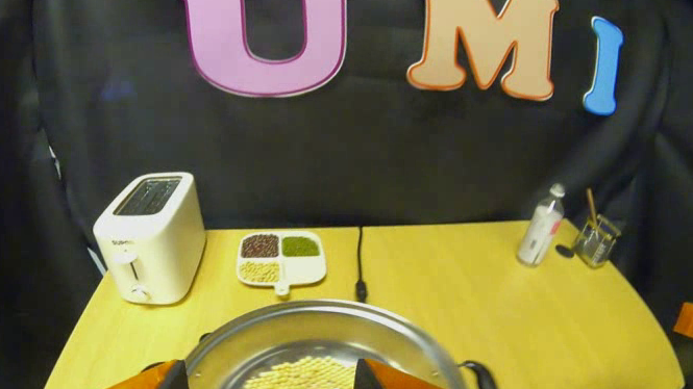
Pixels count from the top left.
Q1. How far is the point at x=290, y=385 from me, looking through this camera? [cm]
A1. 30 cm from the camera.

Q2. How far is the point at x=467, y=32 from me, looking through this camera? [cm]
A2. 49 cm from the camera.

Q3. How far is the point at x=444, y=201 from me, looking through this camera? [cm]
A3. 69 cm from the camera.

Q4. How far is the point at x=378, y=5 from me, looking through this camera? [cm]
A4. 47 cm from the camera.

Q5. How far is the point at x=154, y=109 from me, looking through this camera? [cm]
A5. 53 cm from the camera.

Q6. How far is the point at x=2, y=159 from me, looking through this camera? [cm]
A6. 39 cm from the camera.

